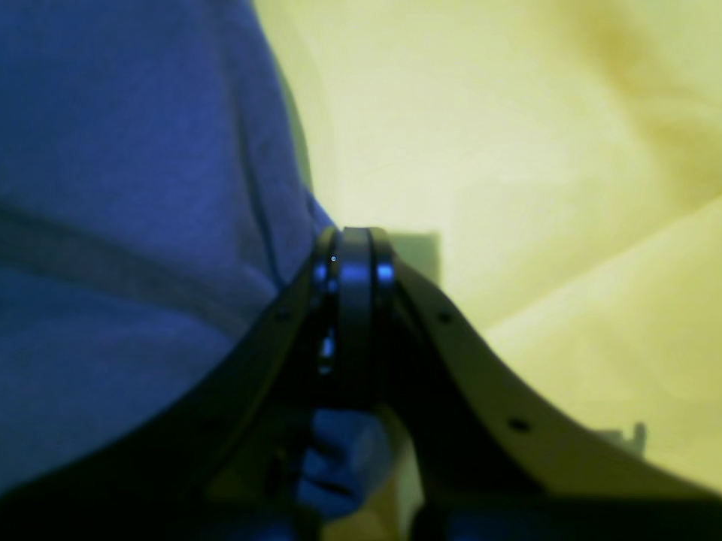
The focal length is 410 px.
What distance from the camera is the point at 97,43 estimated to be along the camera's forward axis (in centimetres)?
12.1

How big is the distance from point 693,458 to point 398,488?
103mm

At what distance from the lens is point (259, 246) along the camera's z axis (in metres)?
0.121

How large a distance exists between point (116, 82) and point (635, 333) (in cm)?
18.1

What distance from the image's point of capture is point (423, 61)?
0.122m

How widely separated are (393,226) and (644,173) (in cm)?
7.9

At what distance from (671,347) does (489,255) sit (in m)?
0.069

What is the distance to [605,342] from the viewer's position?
5.27 inches

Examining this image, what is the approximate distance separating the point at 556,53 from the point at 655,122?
1.47 inches

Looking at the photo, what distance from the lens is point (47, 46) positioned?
12.1 cm

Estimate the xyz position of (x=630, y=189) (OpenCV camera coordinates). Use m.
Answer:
(0.084, -0.025, 0.128)

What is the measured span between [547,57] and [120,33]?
0.127 meters

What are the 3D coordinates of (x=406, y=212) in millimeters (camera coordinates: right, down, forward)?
(14, -18, 127)

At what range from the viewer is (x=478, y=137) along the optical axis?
4.91 inches

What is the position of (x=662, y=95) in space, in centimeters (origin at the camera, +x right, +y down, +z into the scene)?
(9.1, -5.3, 12.4)

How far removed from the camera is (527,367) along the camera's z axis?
134mm

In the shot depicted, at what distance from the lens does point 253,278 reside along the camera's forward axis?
0.397 ft

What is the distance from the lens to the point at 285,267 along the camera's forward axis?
121 mm
